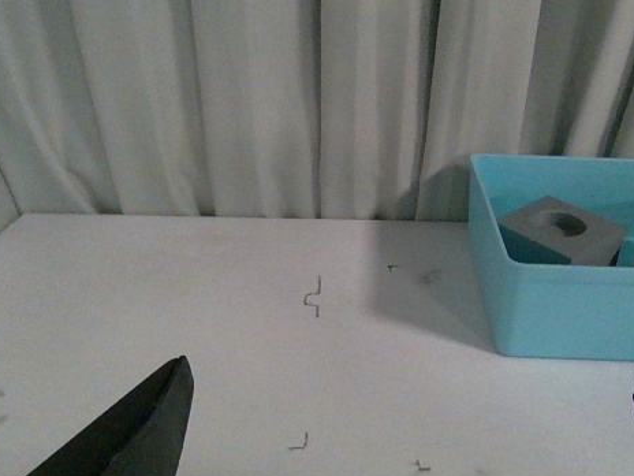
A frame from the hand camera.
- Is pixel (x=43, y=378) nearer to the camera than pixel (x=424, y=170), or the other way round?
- pixel (x=43, y=378)
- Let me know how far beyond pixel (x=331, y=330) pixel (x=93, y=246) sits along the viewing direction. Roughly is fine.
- ~14 centimetres
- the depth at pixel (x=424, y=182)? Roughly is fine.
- ~65 centimetres
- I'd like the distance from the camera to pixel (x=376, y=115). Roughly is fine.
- ~61 centimetres
